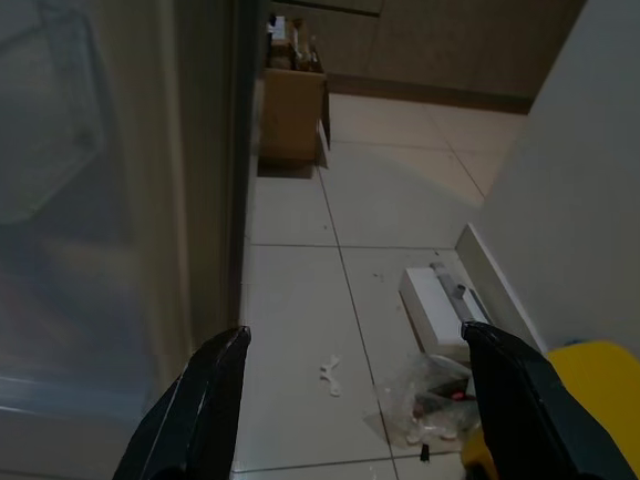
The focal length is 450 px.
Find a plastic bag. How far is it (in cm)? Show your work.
Pixel: (424, 401)
Edges: (419, 354), (434, 442)
Size in the image = sqrt((434 - 419)^2 + (442 - 354)^2) = 89 px
Real size ≈ 19.4 cm
Distance from the camera = focal length * real size / size in the image = 450 * 19.4 / 89 = 98.1 cm
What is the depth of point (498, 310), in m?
1.187
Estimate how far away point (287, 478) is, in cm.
84.2
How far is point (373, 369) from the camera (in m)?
1.039
